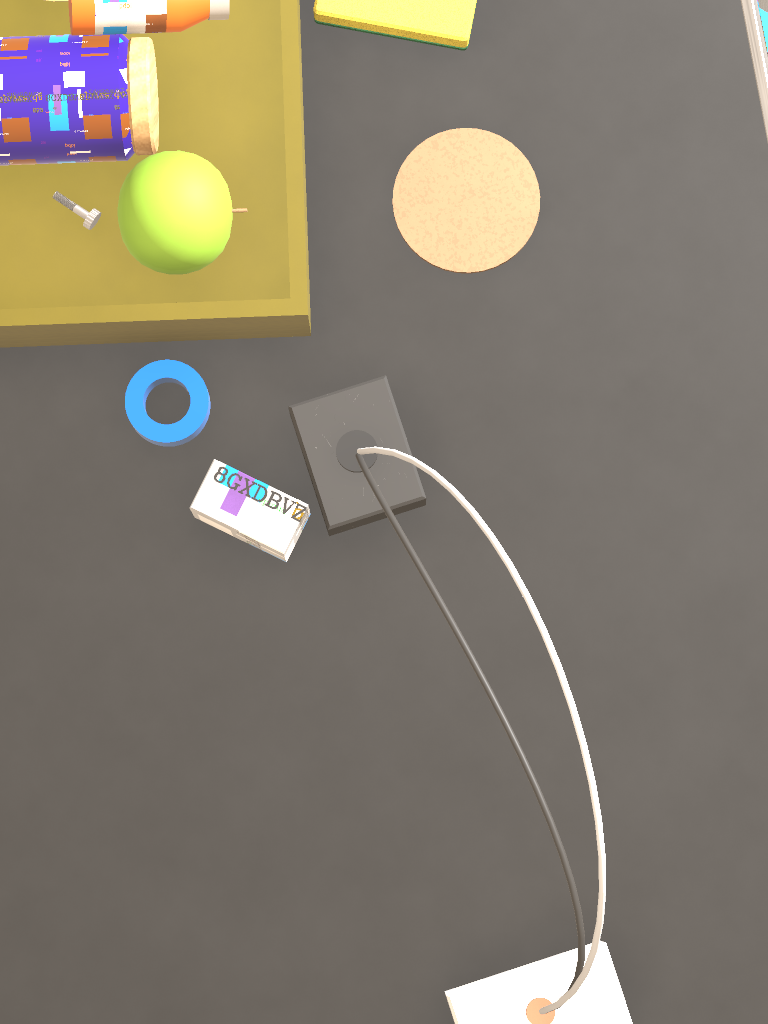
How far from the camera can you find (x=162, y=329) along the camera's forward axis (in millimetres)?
1928

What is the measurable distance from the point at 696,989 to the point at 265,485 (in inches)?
17.28

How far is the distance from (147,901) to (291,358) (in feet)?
1.241

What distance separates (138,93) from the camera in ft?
6.252

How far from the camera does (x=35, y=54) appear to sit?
6.267ft

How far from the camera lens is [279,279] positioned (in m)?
1.972

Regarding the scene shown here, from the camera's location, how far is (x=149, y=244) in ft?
6.253

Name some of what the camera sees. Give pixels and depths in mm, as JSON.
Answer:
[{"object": "jar", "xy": [77, 99], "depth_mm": 1903}, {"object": "bolt", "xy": [80, 211], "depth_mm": 1968}]

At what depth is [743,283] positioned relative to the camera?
1.974 metres

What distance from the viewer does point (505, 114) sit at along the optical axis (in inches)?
78.33

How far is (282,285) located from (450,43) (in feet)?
0.666

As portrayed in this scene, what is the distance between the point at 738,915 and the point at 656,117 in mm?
546

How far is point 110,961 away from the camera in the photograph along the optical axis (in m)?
1.918

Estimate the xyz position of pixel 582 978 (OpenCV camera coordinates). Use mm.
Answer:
(120, 282, 1747)

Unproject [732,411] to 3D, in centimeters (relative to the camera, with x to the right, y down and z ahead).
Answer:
(23.7, -6.8, 196.3)
